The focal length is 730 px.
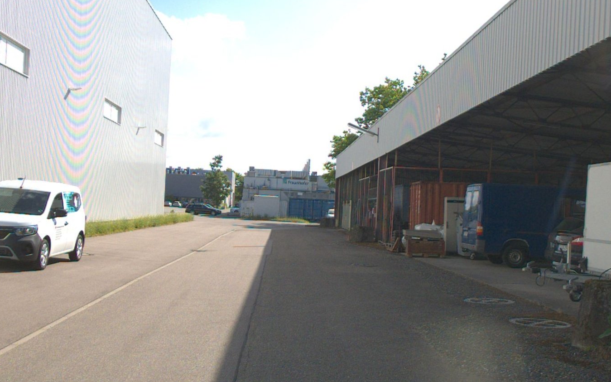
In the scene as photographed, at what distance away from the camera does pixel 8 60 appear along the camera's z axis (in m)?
25.5

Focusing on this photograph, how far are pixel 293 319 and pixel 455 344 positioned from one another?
8.09ft

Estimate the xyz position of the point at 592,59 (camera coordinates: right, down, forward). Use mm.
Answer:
(7136, -3123, 18639)

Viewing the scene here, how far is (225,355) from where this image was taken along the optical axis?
7351mm

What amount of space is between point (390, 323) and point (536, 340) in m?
1.94

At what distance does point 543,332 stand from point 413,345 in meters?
1.99

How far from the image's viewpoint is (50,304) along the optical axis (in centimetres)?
1083

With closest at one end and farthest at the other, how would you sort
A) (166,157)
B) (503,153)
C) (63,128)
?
(63,128), (503,153), (166,157)

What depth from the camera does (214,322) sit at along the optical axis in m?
9.60

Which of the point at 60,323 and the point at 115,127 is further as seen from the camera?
the point at 115,127

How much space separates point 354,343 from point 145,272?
9273 mm

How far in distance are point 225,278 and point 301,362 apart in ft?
26.9

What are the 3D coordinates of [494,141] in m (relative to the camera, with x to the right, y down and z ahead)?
(9.28, -2.32, 36.48)

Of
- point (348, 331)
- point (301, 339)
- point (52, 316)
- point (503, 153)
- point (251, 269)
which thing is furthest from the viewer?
point (503, 153)

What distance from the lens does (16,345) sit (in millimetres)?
7861

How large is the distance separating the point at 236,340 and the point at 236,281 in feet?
21.2

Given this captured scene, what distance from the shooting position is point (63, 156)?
105ft

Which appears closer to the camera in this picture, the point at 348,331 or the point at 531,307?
the point at 348,331

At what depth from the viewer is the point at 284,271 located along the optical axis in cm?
1743

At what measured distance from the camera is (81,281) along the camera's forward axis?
13647 mm

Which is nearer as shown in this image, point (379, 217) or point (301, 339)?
point (301, 339)

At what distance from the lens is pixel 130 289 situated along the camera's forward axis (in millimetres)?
13141

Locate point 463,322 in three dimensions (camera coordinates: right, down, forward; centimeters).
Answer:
(218, 173, 1020)
